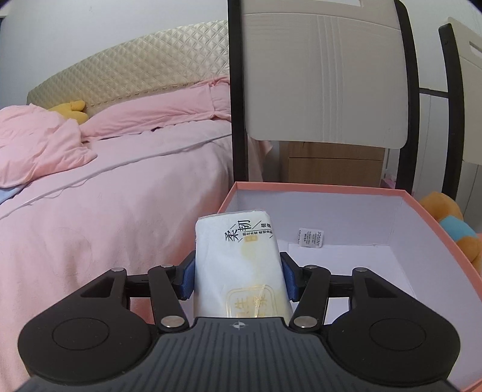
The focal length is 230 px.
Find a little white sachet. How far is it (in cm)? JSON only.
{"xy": [310, 237], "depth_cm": 37.6}
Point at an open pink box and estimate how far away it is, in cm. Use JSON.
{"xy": [319, 188], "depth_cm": 34.3}
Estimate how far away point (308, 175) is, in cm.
80.4
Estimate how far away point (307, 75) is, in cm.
30.6
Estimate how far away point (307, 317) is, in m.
0.061
